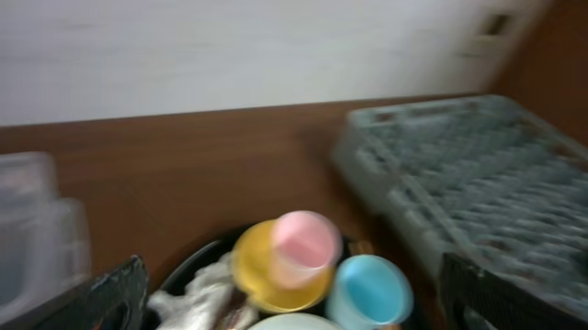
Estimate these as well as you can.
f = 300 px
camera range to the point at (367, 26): 0.641 metres
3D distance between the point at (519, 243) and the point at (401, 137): 0.287 metres
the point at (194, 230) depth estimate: 0.429 metres
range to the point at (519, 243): 0.483 metres
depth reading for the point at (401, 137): 0.654 metres
